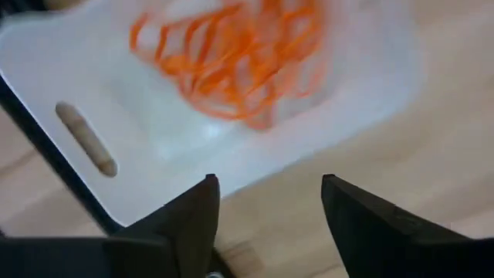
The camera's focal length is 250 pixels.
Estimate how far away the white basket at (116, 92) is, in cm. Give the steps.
True span ≈ 34.6 cm
Edges: (24, 131), (420, 55)
Apparent span = √((420 − 24)² + (131 − 55)²) = 403 px
Distance = focal length × true span / apparent span = 250 × 34.6 / 403 = 21.5 cm
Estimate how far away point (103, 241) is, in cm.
3.5
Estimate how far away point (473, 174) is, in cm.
21.8
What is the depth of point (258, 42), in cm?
19.5
